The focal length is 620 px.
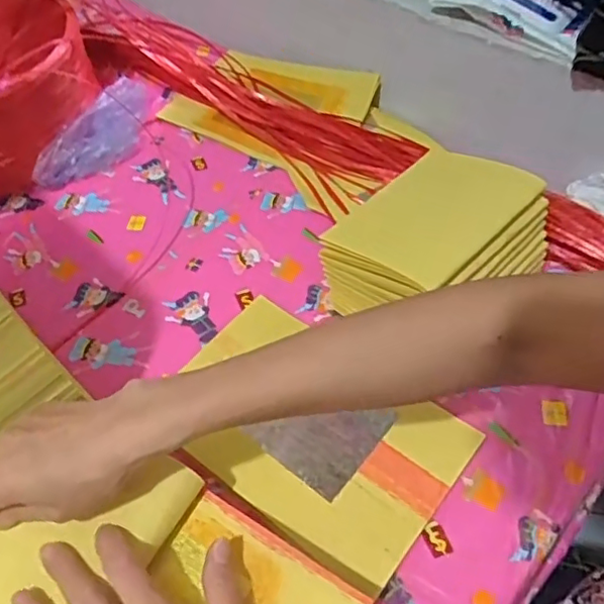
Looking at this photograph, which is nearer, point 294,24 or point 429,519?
point 429,519

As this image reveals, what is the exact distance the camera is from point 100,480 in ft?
1.128

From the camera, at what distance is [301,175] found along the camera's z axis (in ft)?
2.248

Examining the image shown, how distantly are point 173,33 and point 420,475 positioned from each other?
691mm

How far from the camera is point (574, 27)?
57.7cm

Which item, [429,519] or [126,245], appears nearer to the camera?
[429,519]

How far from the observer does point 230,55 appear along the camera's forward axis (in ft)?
2.656

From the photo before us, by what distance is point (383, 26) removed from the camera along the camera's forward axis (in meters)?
0.674

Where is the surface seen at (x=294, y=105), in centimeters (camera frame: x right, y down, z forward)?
(-1.0, -23.1, 72.0)

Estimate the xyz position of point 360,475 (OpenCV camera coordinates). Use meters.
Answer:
(0.042, 0.129, 0.468)

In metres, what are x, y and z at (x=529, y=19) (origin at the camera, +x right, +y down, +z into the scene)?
(0.209, -0.261, 0.579)

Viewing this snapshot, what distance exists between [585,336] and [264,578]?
0.235m

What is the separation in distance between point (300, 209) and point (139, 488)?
13.86 inches

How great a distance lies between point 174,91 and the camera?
784 millimetres

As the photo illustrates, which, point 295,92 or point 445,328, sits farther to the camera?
point 295,92

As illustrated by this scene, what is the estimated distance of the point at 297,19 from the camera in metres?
0.752

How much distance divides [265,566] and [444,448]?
169 mm

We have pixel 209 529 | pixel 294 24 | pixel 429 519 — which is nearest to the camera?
pixel 209 529

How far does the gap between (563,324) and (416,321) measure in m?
0.072

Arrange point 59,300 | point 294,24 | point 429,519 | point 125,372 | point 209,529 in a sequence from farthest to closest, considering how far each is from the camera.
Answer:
1. point 294,24
2. point 59,300
3. point 125,372
4. point 429,519
5. point 209,529

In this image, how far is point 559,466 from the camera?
0.485 m

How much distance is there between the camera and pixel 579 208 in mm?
588

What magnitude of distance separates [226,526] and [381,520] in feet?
0.376
